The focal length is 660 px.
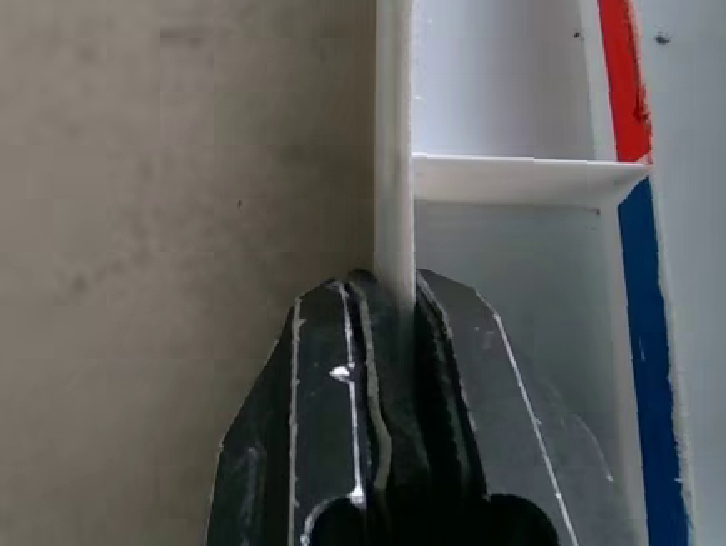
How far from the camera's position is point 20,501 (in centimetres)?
9.6

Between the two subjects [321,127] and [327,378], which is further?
[321,127]

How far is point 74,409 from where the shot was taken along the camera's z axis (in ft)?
0.315

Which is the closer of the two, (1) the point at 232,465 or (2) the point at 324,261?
(1) the point at 232,465

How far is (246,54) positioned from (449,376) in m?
0.076

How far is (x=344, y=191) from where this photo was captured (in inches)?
4.32

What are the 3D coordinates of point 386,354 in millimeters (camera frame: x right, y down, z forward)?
(2, 9, 73)

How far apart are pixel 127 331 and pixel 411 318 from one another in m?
0.047

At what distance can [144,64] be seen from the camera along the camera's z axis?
0.116 meters

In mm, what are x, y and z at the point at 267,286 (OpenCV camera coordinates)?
(-15, 2, 105)

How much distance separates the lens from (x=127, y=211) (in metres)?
0.108

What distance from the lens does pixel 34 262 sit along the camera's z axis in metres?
0.105

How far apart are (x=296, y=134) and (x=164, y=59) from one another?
2.9 cm

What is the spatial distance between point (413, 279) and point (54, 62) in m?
0.080

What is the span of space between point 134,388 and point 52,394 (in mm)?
12

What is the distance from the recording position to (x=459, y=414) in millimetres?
65

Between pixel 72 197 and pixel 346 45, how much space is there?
0.055 metres

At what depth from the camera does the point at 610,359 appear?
0.104m

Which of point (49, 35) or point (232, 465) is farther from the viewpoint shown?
point (49, 35)

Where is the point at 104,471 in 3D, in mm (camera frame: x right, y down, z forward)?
(-38, 29, 96)

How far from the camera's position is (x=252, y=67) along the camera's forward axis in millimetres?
117
